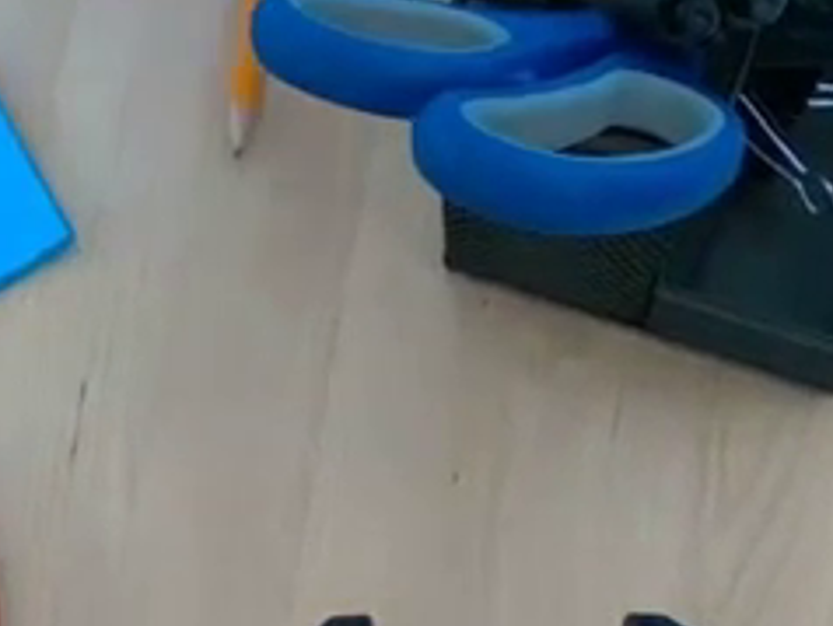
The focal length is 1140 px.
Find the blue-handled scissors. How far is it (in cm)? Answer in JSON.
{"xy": [477, 54], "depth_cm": 17.7}
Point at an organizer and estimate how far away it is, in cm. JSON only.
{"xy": [764, 281], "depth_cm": 28.9}
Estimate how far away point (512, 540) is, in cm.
28.8
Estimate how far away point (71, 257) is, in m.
0.317
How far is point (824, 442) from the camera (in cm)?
28.4
